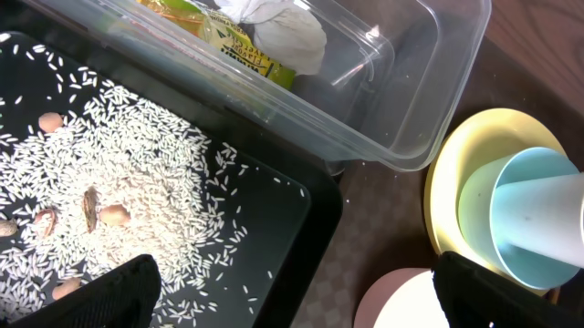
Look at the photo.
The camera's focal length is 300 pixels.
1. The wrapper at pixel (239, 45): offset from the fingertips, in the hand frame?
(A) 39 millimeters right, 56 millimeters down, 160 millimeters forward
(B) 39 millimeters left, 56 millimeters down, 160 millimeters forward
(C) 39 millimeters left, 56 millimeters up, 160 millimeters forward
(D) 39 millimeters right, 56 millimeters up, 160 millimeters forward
C
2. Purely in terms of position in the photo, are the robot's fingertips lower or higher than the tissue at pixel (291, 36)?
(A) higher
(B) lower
B
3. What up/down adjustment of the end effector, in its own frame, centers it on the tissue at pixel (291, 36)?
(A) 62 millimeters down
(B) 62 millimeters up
B
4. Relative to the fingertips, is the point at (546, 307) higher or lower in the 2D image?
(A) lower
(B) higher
A
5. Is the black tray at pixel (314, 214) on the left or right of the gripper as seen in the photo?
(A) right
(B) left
A
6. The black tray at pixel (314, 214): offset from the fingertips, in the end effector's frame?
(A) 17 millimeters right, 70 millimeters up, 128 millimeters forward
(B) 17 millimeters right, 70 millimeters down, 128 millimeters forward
B
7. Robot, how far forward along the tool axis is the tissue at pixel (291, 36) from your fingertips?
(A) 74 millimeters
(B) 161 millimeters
B
